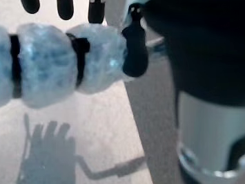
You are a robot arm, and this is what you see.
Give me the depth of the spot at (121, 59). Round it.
about 5in

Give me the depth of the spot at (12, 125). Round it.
about 14in

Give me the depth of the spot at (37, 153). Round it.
about 14in

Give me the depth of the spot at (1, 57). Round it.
about 4in

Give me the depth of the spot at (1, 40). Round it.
about 4in

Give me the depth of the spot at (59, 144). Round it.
about 15in

